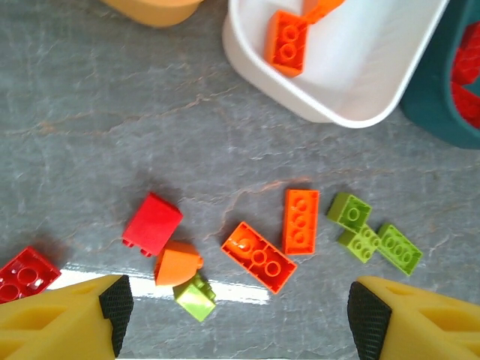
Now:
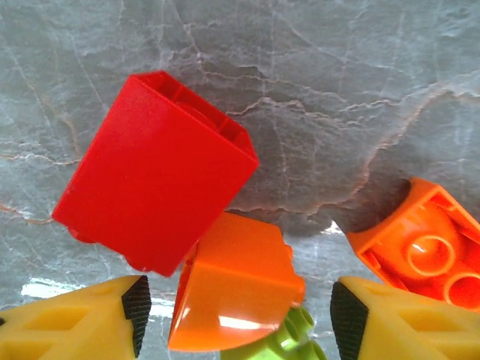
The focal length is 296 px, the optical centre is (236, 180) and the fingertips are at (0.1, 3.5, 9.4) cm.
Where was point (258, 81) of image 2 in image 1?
[181, 192]
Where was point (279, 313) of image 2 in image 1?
[193, 269]
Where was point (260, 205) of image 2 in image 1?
[186, 237]
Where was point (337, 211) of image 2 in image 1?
[215, 237]
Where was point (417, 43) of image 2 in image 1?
[231, 177]
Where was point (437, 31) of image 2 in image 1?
[236, 174]
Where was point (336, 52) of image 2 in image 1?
[206, 181]
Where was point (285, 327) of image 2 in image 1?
[199, 279]
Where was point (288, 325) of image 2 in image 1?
[200, 278]
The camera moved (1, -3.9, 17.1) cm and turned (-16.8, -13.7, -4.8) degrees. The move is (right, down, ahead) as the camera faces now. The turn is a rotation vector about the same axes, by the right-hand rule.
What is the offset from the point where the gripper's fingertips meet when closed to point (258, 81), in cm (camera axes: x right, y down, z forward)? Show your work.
In image 1: (181, 192)
Lens distortion: small
Without the rotation = (181, 192) rotated by (16.8, 13.7, 4.8) degrees = (255, 102)
Parallax in y = 102 - 81 = 21 px
Pixels from centre = 102 - 180 = -78 px
Depth = (focal length × move down - pixels from centre × move ahead) / parallax = (296 × (-3.9) - (-78) × 17.1) / 21 = (-1154.4 - (-1333.8)) / 21 = 179.4 / 21 = 8.5 cm
Right of the camera = (x - centre x) × depth / focal length = (258 - 236) × 8.5 / 296 = 0.6 cm
Down from the camera = (y - centre y) × depth / focal length = (81 - 180) × 8.5 / 296 = -2.8 cm
Offset = (right, down, depth) - fingertips = (0.6, -2.8, 8.5) - (0.1, 3.5, 9.4) = (0.5, -6.3, -0.9) cm
If I closed now, would that point be between the fingertips? no
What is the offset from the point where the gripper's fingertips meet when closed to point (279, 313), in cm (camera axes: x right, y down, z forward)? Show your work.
In image 1: (193, 269)
Lens distortion: small
Without the rotation = (193, 269) rotated by (16.8, 13.7, 4.8) degrees = (261, 178)
Parallax in y = 178 - 313 = -135 px
Pixels from centre = 178 - 180 = -2 px
Depth = (focal length × move down - pixels from centre × move ahead) / parallax = (296 × (-3.9) - (-2) × 17.1) / (-135) = (-1154.4 - (-34.2)) / (-135) = -1120.2 / (-135) = 8.3 cm
Right of the camera = (x - centre x) × depth / focal length = (279 - 236) × 8.3 / 296 = 1.2 cm
Down from the camera = (y - centre y) × depth / focal length = (313 - 180) × 8.3 / 296 = 3.7 cm
Offset = (right, down, depth) - fingertips = (1.2, 3.7, 8.3) - (0.1, 3.5, 9.4) = (1.1, 0.2, -1.1) cm
If I closed now, would that point be between the fingertips? yes
